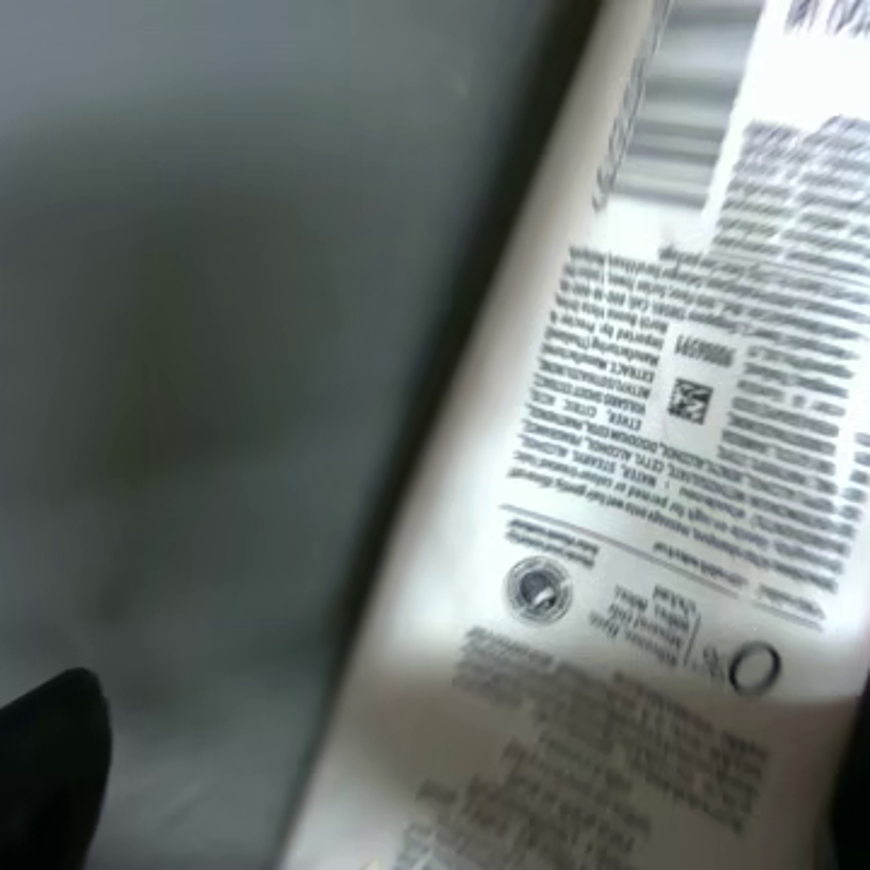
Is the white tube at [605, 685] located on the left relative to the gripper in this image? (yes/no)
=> No
